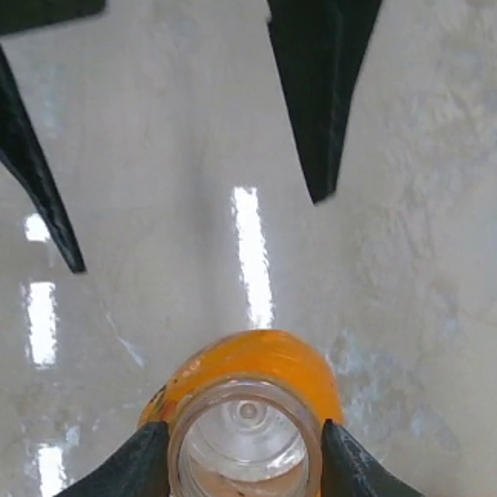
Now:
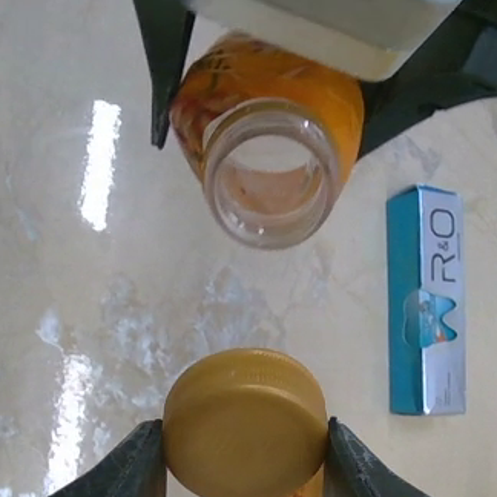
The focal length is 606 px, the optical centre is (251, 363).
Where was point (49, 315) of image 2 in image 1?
hidden
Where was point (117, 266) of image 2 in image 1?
hidden
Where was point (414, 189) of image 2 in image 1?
out of view
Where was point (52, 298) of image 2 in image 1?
hidden
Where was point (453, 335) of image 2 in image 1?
out of view
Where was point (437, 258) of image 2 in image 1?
out of view
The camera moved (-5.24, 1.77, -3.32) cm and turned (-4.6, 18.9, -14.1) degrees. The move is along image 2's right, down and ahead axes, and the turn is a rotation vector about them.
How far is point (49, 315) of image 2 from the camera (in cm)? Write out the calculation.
Match in image 1: hidden, so can't triangulate
Estimated depth ≈ 40.2 cm
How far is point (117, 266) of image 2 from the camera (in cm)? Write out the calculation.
Match in image 1: hidden, so can't triangulate
Estimated depth ≈ 42.3 cm
